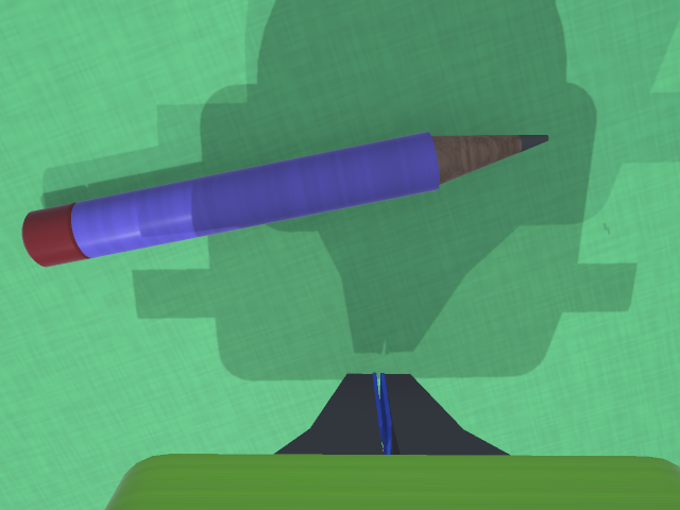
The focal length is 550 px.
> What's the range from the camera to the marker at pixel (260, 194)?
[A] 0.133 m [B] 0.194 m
[A]
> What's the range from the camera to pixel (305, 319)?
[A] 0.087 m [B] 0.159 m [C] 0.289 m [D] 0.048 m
[B]
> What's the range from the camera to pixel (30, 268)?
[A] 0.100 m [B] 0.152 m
[B]
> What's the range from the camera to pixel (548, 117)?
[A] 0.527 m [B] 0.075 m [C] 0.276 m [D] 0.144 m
[D]
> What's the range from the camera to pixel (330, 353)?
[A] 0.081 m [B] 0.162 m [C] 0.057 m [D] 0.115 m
[B]
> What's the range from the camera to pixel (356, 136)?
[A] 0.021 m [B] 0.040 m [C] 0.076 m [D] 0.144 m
[D]
